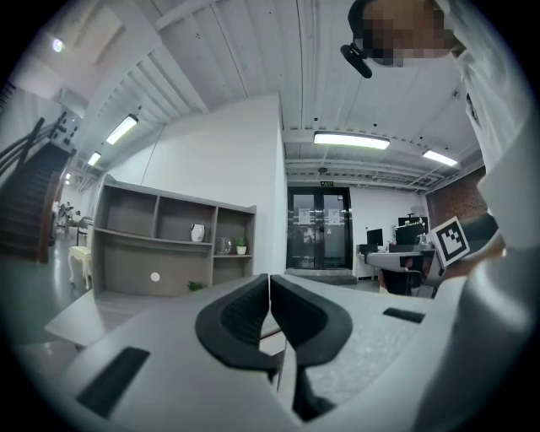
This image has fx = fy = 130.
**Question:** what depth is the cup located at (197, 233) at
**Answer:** From the lens, the cup located at (197, 233) is about 0.633 metres away.

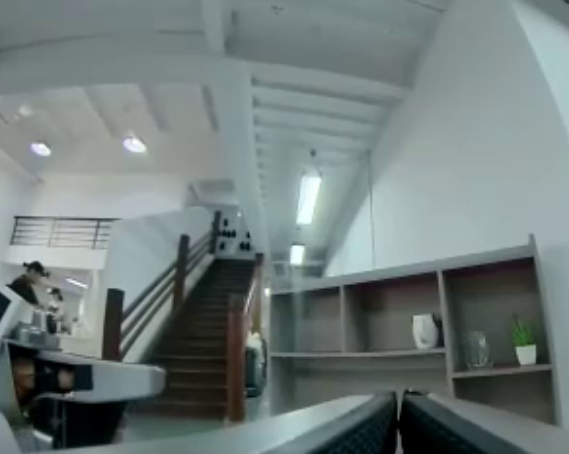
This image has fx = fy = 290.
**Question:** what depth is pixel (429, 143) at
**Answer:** From the lens, pixel (429, 143) is about 1.451 metres away.

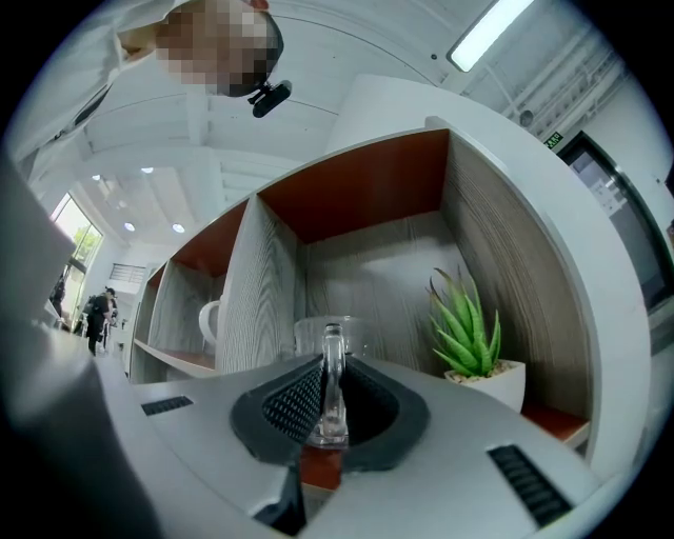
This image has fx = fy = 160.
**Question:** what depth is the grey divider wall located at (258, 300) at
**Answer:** From the lens, the grey divider wall located at (258, 300) is about 0.156 metres away.

